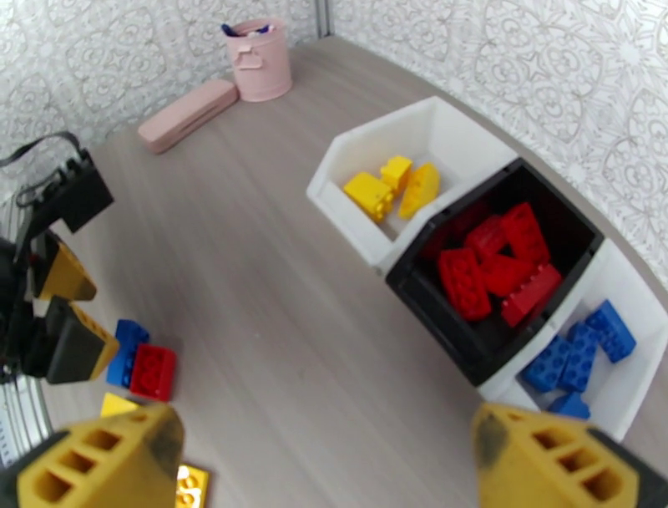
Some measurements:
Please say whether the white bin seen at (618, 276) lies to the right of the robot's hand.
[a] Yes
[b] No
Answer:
a
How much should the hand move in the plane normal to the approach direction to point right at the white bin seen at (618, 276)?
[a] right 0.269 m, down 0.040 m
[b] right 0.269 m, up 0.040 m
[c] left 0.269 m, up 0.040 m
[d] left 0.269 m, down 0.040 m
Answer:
a
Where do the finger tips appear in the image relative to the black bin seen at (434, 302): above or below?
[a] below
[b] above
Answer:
a
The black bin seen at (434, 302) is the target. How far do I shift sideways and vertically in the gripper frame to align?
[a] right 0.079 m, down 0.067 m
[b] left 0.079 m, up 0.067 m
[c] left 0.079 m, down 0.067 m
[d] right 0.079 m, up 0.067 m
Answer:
a
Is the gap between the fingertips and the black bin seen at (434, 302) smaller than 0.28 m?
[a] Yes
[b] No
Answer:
a
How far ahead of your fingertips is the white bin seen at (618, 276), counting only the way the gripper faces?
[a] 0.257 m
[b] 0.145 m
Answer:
b
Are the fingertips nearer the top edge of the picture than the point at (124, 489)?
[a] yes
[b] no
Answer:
a
